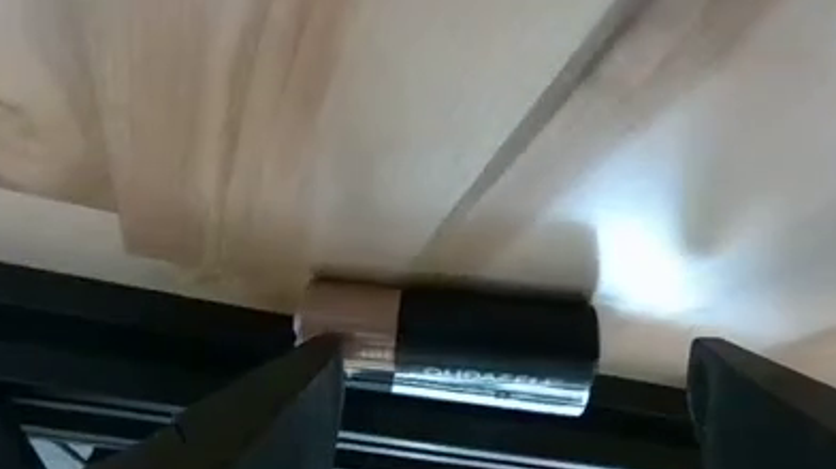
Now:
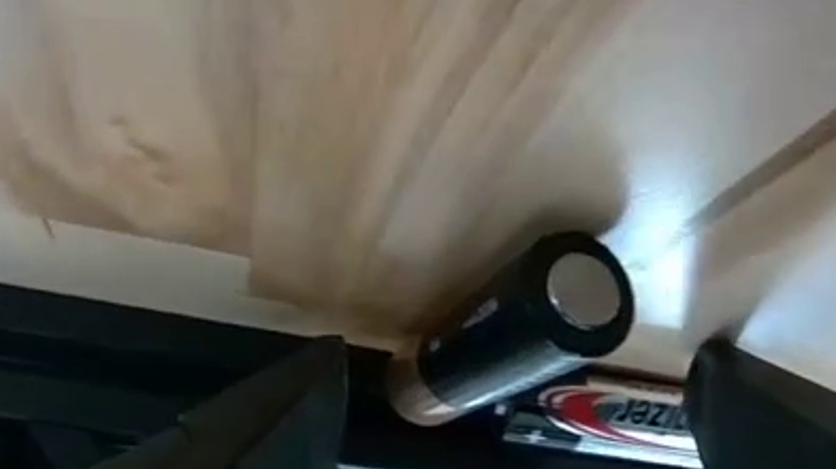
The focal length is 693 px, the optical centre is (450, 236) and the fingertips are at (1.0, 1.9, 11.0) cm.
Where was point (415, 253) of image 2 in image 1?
[261, 208]
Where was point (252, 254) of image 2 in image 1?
[120, 211]
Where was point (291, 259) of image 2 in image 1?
[156, 216]
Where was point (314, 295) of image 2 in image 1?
[185, 252]
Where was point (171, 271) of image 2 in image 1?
[49, 228]
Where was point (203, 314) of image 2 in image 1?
[85, 273]
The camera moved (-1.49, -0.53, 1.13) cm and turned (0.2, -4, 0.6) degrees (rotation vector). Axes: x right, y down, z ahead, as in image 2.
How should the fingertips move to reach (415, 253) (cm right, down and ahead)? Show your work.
Match in image 1: (261, 208)
Lens distortion: small
Corrected for the turn = (261, 208) rotated by (-0.2, 4, -0.6) degrees = (312, 213)
Disparity in x = 312 − 415 = -103 px
Pixels from centre = 312 − 450 = -138 px
Depth = (focal length × move right − pixels from centre × move ahead) / disparity = (693 × (-1.49) − (-138) × 1.13) / (-103) = (-1032.57 − (-155.94)) / (-103) = -876.63 / (-103) = 8.5 cm
Right of the camera = (x − centre x) × depth / focal length = (415 − 450) × 8.5 / 693 = -0.4 cm
Down from the camera = (y − centre y) × depth / focal length = (253 − 236) × 8.5 / 693 = 0.2 cm
Offset = (right, down, depth) − fingertips = (-0.4, 0.2, 8.5) − (1.0, 1.9, 11.0) = (-1.4, -1.7, -2.5) cm
Would closing now pinch that exact spot? no
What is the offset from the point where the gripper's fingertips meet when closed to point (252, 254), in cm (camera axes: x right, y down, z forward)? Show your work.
Match in image 1: (120, 211)
Lens distortion: small
Corrected for the turn = (120, 211) rotated by (-0.2, 4, -0.6) degrees = (177, 217)
Disparity in x = 177 − 252 = -75 px
Pixels from centre = 177 − 450 = -273 px
Depth = (focal length × move right − pixels from centre × move ahead) / disparity = (693 × (-1.49) − (-273) × 1.13) / (-75) = (-1032.57 − (-308.49)) / (-75) = -724.08 / (-75) = 9.7 cm
Right of the camera = (x − centre x) × depth / focal length = (252 − 450) × 9.7 / 693 = -2.8 cm
Down from the camera = (y − centre y) × depth / focal length = (254 − 236) × 9.7 / 693 = 0.3 cm
Offset = (right, down, depth) − fingertips = (-2.8, 0.3, 9.7) − (1.0, 1.9, 11.0) = (-3.8, -1.6, -1.3) cm
Would closing now pinch that exact spot? no
